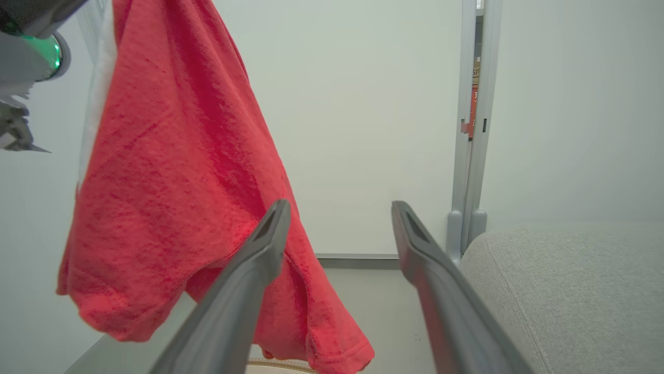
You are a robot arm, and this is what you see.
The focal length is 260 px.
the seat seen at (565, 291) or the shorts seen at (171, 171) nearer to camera shorts
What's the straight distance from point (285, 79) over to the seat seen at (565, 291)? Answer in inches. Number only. 28.2
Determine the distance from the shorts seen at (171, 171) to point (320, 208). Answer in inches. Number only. 27.4
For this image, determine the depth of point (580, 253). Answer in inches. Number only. 13.8
